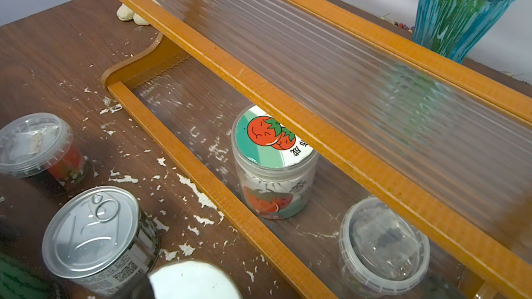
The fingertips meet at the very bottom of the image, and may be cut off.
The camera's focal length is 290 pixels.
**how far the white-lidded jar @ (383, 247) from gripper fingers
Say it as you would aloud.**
Sixteen centimetres

